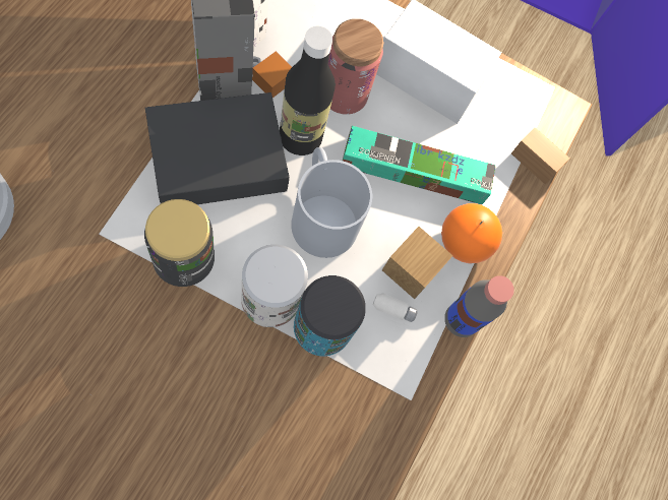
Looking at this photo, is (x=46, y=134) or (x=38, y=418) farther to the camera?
(x=46, y=134)

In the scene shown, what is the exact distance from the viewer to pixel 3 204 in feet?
2.944

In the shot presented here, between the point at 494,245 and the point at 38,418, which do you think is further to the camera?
the point at 494,245

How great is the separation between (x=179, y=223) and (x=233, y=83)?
23.1cm

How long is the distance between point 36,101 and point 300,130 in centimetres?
35.4

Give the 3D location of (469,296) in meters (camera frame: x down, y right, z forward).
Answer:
(0.054, 0.157, 0.858)

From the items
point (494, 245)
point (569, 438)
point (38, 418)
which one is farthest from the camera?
point (569, 438)

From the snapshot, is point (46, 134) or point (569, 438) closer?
point (46, 134)

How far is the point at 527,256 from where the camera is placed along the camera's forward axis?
1854mm

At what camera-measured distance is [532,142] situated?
1.009 metres

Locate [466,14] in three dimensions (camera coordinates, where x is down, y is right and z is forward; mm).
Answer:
(-664, 373, 2066)

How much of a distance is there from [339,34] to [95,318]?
1.500 feet

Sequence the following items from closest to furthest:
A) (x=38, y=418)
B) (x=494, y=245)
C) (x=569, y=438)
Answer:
(x=38, y=418), (x=494, y=245), (x=569, y=438)

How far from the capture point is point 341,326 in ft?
2.700

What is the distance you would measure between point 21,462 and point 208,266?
299mm

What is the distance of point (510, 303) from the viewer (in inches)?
71.19

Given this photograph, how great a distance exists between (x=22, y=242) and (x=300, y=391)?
0.387 m

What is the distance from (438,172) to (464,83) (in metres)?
0.121

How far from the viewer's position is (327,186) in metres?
0.956

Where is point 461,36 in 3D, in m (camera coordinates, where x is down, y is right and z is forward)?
(-0.290, 0.172, 0.994)

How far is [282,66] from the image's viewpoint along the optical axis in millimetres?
1008

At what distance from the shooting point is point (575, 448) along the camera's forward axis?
171.5 cm

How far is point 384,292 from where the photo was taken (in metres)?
0.958
